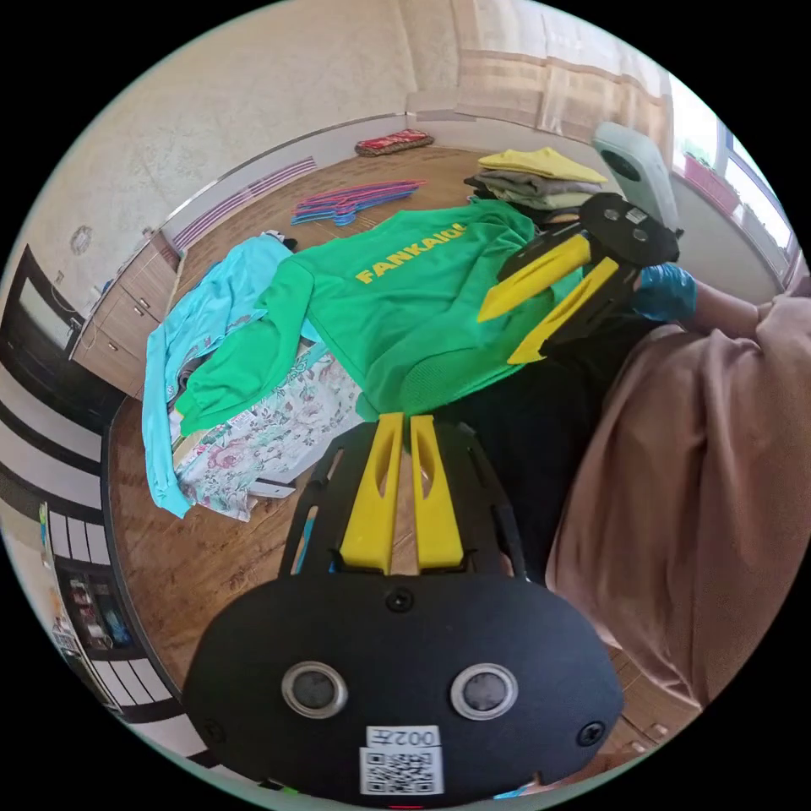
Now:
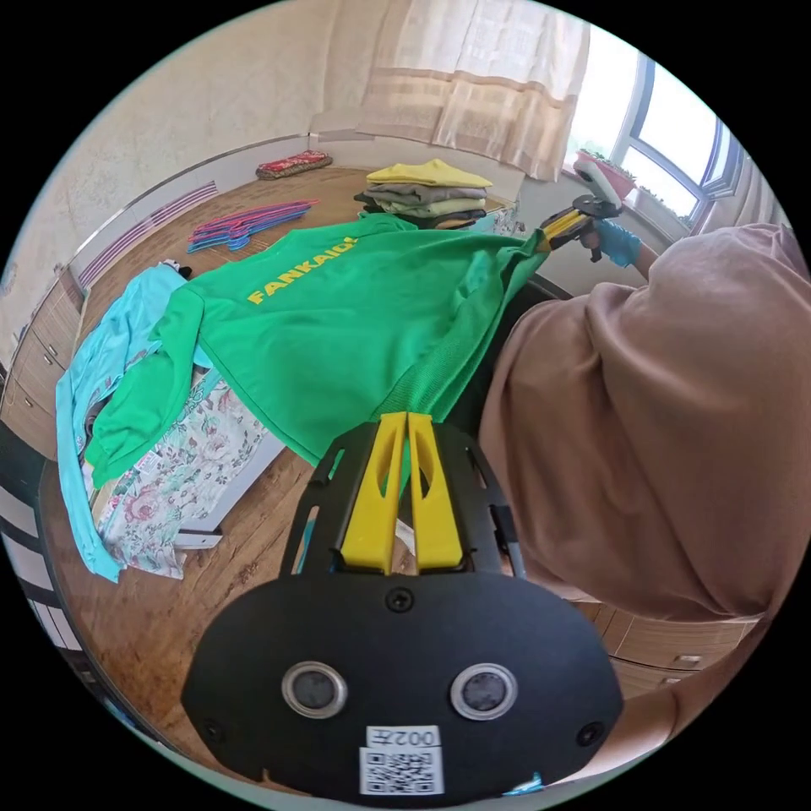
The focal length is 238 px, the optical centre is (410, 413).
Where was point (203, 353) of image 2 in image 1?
[311, 327]
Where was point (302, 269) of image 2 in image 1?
[411, 252]
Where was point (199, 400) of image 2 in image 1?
[302, 370]
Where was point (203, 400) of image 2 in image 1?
[305, 370]
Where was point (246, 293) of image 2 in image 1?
[354, 271]
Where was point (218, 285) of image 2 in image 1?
[326, 261]
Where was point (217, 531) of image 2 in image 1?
[291, 484]
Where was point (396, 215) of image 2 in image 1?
[509, 204]
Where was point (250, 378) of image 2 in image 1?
[357, 358]
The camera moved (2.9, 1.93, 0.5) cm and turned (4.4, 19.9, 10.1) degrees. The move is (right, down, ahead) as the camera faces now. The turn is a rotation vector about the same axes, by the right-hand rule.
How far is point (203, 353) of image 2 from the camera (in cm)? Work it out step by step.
Match in image 1: (311, 327)
Lens distortion: too large to triangulate
Estimated depth ≈ 32.6 cm
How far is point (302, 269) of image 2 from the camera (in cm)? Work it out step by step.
Match in image 1: (411, 252)
Lens distortion: too large to triangulate
Estimated depth ≈ 48.9 cm
